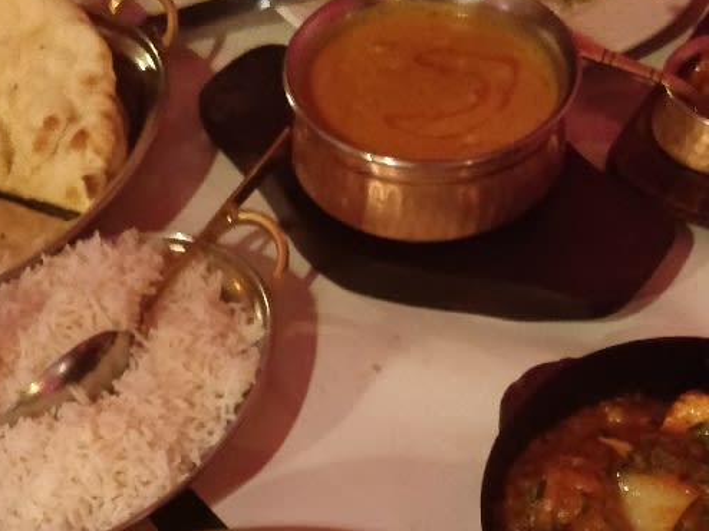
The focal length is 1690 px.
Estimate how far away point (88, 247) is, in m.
0.787
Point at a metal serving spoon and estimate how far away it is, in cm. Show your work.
Position in the image: (116, 345)
Edge pixels: (2, 422), (289, 135)
Apparent span = sqrt((289 - 2)^2 + (422 - 135)^2) = 406 px
Actual span ≈ 17.9 cm
Depth = focal length * actual span / apparent span = 1690 * 17.9 / 406 = 74.5 cm
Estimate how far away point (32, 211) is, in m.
0.839
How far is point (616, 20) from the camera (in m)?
0.878
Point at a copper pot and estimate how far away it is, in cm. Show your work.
Position in the image: (428, 181)
Edge pixels: (299, 175), (577, 75)
Apparent span = sqrt((577 - 299)^2 + (175 - 75)^2) = 295 px
Actual span ≈ 13.4 cm
Depth = focal length * actual span / apparent span = 1690 * 13.4 / 295 = 76.8 cm
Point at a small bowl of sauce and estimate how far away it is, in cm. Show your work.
Position in the image: (428, 105)
Edge pixels: (293, 131), (577, 76)
Apparent span = sqrt((577 - 293)^2 + (131 - 76)^2) = 289 px
Actual span ≈ 13.6 cm
Depth = focal length * actual span / apparent span = 1690 * 13.6 / 289 = 79.5 cm
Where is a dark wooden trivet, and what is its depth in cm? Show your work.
Position in the image: (462, 273)
Edge pixels: (204, 127), (643, 282)
Apparent span = sqrt((643 - 204)^2 + (282 - 127)^2) = 466 px
Actual span ≈ 21.7 cm
Depth = focal length * actual span / apparent span = 1690 * 21.7 / 466 = 78.7 cm
